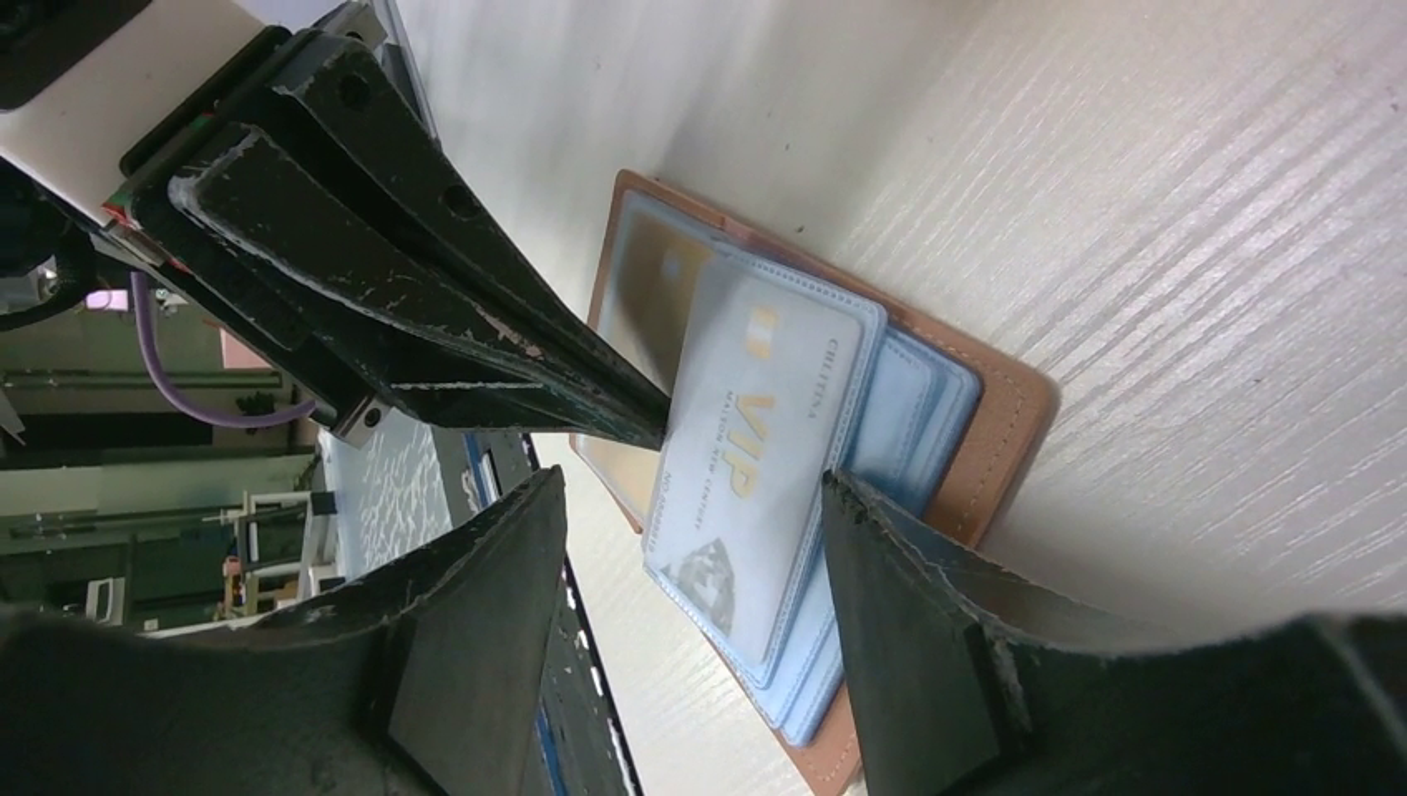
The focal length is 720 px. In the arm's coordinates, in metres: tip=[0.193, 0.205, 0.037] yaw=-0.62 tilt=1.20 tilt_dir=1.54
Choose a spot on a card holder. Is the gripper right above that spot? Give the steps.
Card holder: at (1004, 415)
Going straight down, the gripper lands at: (781, 474)
Offset right in the image ≈ 0.051 m
Offset up in the image ≈ 0.014 m
Image right, in the arm's axes = (cos(yaw), sin(yaw)) = (cos(-0.62), sin(-0.62)) = (0.814, -0.581)
Image up, in the arm's axes = (-sin(yaw), cos(yaw)) = (0.581, 0.814)
Move = offset right × image right + offset up × image up = 0.051 × (0.814, -0.581) + 0.014 × (0.581, 0.814) = (0.050, -0.018) m
Goal = tip + move = (0.193, 0.205) + (0.050, -0.018) = (0.243, 0.187) m
Length of the move = √(0.050² + (-0.018)²) = 0.053 m
Lined up (within 0.02 m)? 0.053 ≥ 0.02, so no
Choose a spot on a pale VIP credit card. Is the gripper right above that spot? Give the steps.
Pale VIP credit card: at (747, 450)
Going straight down, the gripper lands at: (781, 474)
Offset right in the image ≈ -0.011 m
Offset up in the image ≈ 0.005 m
Image right, in the arm's axes = (cos(yaw), sin(yaw)) = (cos(-0.62), sin(-0.62)) = (0.814, -0.581)
Image up, in the arm's axes = (-sin(yaw), cos(yaw)) = (0.581, 0.814)
Move = offset right × image right + offset up × image up = -0.011 × (0.814, -0.581) + 0.005 × (0.581, 0.814) = (-0.006, 0.010) m
Goal = tip + move = (0.193, 0.205) + (-0.006, 0.010) = (0.187, 0.215) m
Length of the move = √((-0.006)² + 0.010²) = 0.012 m
Lined up (within 0.02 m)? 0.012 < 0.02, so yes
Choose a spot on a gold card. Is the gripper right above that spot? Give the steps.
Gold card: at (641, 274)
Going straight down, the gripper lands at: (781, 474)
Offset right in the image ≈ -0.065 m
Offset up in the image ≈ 0.055 m
Image right, in the arm's axes = (cos(yaw), sin(yaw)) = (cos(-0.62), sin(-0.62)) = (0.814, -0.581)
Image up, in the arm's axes = (-sin(yaw), cos(yaw)) = (0.581, 0.814)
Move = offset right × image right + offset up × image up = -0.065 × (0.814, -0.581) + 0.055 × (0.581, 0.814) = (-0.021, 0.083) m
Goal = tip + move = (0.193, 0.205) + (-0.021, 0.083) = (0.172, 0.288) m
Length of the move = √((-0.021)² + 0.083²) = 0.086 m
Lined up (within 0.02 m)? 0.086 ≥ 0.02, so no
